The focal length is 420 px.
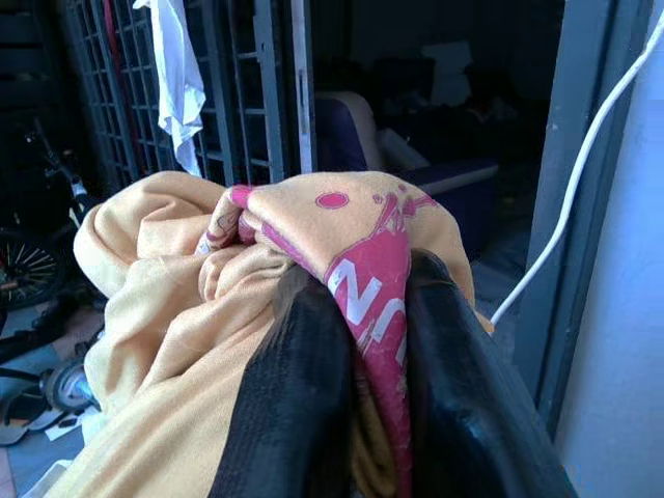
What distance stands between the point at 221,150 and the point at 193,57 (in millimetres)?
276

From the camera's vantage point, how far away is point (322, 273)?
0.217ft

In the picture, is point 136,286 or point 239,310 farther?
point 136,286

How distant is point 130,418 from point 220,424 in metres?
0.025

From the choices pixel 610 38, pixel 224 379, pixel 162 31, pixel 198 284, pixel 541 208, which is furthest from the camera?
pixel 162 31

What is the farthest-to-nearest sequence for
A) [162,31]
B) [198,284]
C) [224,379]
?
[162,31], [198,284], [224,379]

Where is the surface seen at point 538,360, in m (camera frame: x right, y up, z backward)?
(0.332, -0.186, -0.673)

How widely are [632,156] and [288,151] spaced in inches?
29.99

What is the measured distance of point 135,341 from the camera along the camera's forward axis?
0.124m

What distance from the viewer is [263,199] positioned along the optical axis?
0.282ft

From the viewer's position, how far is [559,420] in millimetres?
730

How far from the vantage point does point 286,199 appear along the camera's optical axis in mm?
83

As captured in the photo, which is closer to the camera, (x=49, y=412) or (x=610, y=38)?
(x=610, y=38)

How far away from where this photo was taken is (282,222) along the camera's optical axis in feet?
0.251

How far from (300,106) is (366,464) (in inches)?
42.68

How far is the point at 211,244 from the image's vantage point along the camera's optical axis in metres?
0.117

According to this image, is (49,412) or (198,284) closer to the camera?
(198,284)

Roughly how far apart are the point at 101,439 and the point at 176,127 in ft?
4.021

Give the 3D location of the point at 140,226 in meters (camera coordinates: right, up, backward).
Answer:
(-0.062, 0.006, -0.135)

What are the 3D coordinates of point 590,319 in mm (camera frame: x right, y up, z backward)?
(399, -115, -646)

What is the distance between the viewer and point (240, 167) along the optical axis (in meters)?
1.174

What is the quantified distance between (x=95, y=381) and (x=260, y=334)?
68mm

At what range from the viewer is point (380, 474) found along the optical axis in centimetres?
6.5
